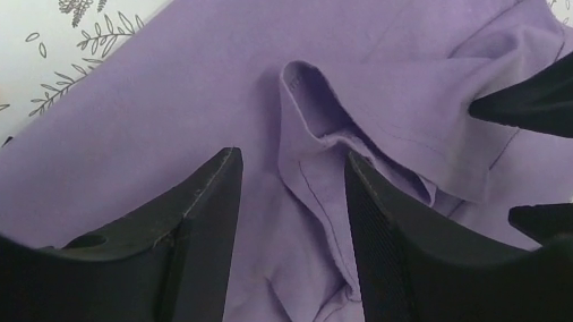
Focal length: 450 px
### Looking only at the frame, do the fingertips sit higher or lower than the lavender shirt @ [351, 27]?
lower

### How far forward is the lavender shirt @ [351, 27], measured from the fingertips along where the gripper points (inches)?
3.5 in

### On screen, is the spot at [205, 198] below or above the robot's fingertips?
below

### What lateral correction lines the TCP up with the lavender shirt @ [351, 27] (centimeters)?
2.9 cm right

